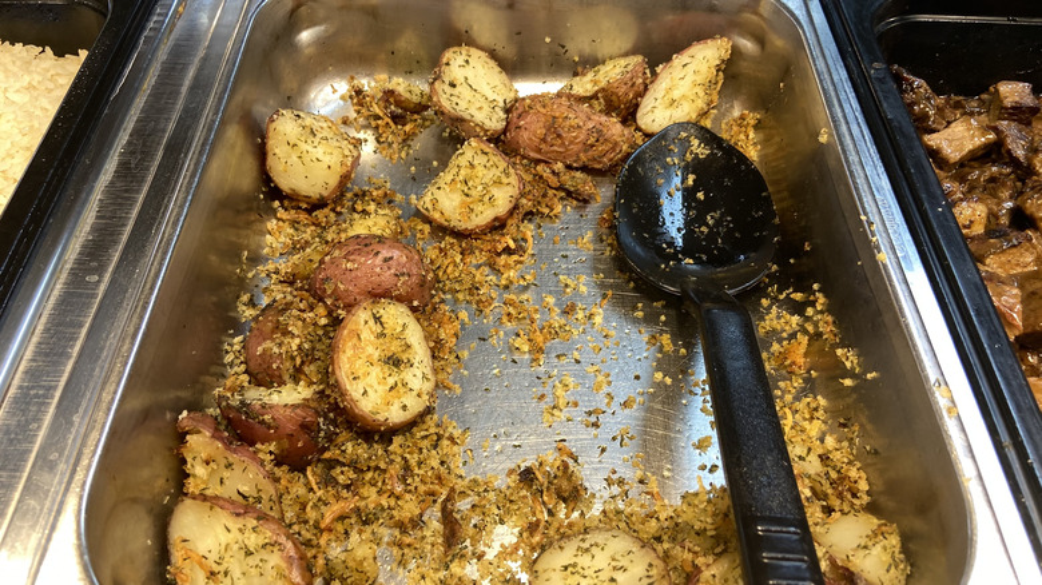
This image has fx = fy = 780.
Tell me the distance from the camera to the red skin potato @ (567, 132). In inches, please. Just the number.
15.9
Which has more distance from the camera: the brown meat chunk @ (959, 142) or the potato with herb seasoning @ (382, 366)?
brown meat chunk
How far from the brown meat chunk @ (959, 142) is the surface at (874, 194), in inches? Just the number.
3.8
